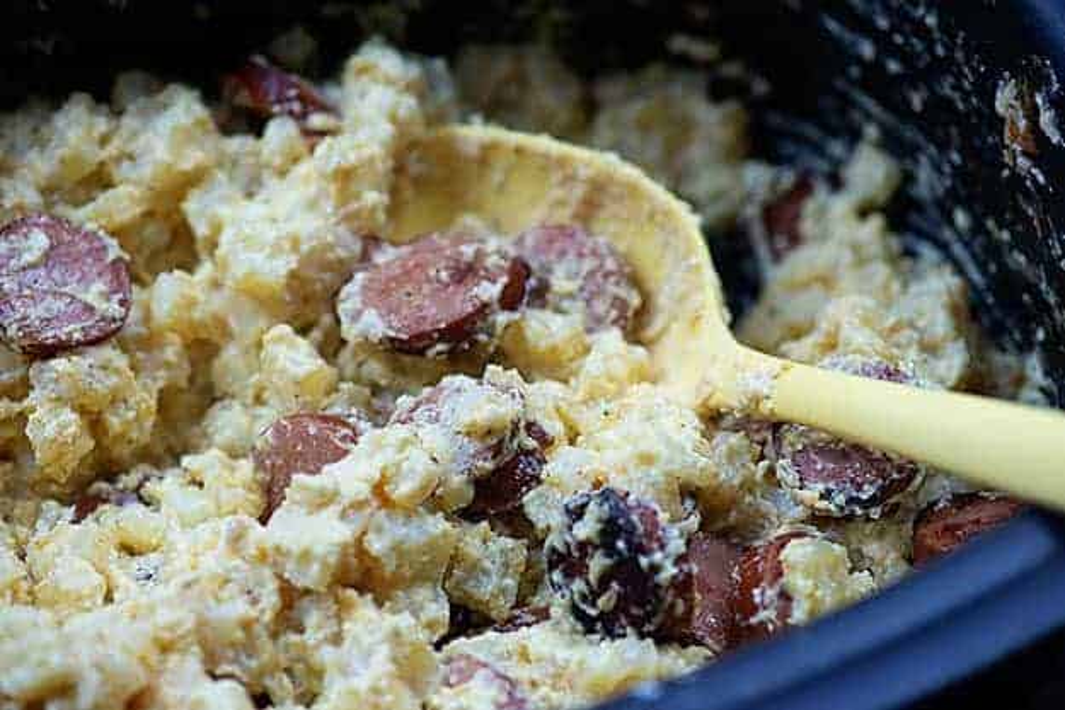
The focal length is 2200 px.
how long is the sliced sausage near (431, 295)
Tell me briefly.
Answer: Maybe 3.3 centimetres.
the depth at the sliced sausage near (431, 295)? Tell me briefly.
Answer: 37.5 centimetres or so.
